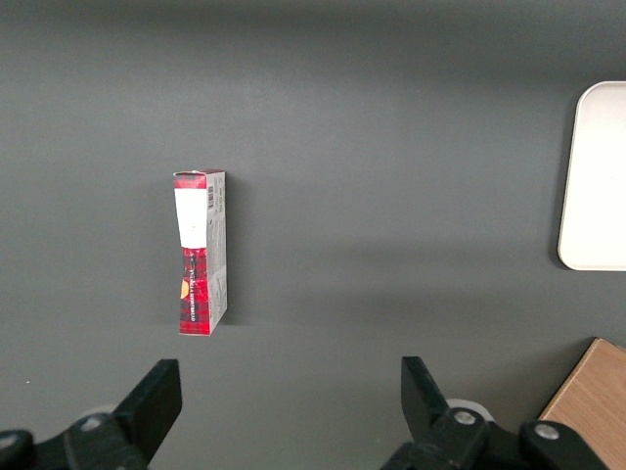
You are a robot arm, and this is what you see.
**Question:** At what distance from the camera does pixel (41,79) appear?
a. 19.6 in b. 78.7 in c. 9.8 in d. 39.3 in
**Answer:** a

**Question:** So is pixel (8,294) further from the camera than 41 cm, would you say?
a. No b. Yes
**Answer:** b

